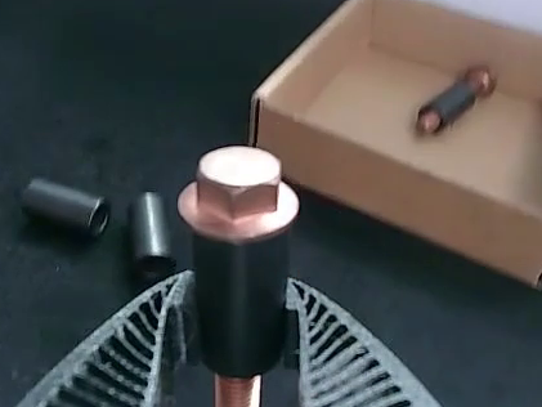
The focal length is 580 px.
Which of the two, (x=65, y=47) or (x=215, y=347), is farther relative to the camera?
(x=65, y=47)

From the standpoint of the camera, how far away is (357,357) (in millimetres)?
104

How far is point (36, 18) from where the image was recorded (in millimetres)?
382

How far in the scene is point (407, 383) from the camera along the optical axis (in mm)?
96

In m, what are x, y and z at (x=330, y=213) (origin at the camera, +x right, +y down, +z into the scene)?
(0.029, 0.005, 0.282)

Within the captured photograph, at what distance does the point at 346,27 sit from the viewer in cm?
35.2

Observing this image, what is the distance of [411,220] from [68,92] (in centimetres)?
20.1

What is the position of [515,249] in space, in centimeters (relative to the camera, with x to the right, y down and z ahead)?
(10.4, 1.9, 25.3)

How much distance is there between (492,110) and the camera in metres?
0.353

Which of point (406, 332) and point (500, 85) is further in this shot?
point (500, 85)

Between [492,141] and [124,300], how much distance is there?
0.718 ft

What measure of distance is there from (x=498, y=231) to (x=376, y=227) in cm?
5.4

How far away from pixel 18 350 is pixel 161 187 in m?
0.099

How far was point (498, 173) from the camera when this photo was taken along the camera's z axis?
0.311 meters

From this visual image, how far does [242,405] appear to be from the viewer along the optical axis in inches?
5.26

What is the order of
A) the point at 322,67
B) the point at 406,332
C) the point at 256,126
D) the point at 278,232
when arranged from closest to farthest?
the point at 278,232, the point at 406,332, the point at 256,126, the point at 322,67

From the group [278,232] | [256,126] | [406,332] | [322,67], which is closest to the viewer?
[278,232]

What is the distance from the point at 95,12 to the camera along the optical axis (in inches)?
15.52

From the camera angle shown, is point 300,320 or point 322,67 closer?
point 300,320

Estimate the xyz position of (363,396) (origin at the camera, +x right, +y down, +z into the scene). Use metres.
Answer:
(0.015, 0.031, 0.094)

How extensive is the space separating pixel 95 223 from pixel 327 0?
0.278m

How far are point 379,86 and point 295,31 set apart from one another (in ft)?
0.267

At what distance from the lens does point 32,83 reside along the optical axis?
1.086 ft
